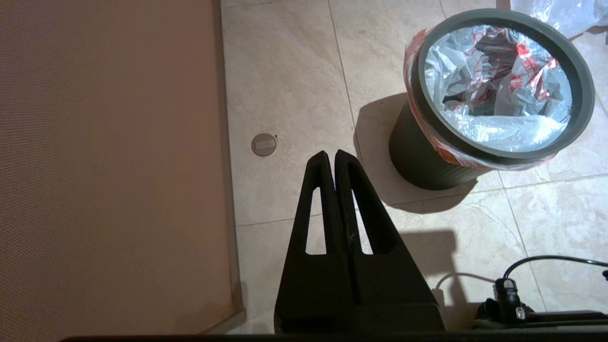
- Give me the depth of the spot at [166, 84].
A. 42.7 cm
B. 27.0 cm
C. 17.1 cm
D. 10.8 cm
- A.
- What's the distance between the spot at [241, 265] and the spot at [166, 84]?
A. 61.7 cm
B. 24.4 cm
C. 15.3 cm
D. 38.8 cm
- D.
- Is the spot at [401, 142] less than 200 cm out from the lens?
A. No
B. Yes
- B.
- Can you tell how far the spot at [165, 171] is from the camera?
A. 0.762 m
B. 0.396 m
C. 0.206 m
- B.
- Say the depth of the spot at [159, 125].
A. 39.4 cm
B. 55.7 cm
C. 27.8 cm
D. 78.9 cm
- A.
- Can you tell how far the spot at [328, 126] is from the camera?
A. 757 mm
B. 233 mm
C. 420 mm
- A.
